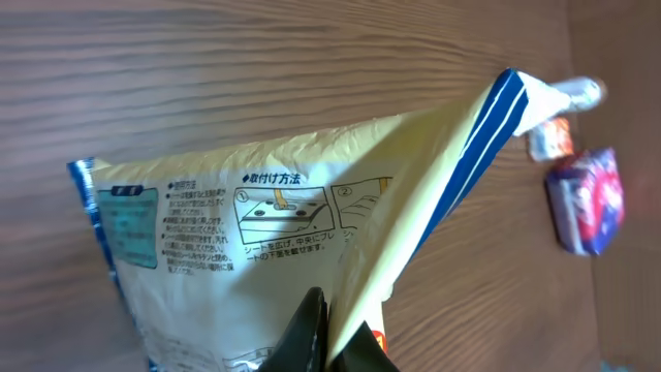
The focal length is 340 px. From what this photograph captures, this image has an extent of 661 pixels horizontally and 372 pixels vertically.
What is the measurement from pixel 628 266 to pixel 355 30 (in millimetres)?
595

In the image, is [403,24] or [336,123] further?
[403,24]

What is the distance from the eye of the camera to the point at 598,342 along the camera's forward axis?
58.9 cm

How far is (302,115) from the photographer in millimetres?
267

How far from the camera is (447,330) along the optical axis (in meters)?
0.358

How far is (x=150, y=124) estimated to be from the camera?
0.206m

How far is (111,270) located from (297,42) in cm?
20.6

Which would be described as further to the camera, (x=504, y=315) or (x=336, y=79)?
(x=504, y=315)

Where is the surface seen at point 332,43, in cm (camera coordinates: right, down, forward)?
(0.4, -12.0, 28.5)

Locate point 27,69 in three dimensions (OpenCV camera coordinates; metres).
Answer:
(-0.158, -0.061, 0.175)

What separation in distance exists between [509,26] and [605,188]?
0.855 feet

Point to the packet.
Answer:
(259, 227)

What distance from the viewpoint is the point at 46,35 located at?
180 millimetres

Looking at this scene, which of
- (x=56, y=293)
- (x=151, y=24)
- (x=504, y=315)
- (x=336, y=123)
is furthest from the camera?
(x=504, y=315)

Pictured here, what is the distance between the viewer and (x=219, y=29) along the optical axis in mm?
232

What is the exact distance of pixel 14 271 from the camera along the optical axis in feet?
0.557

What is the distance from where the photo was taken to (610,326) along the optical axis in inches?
22.65
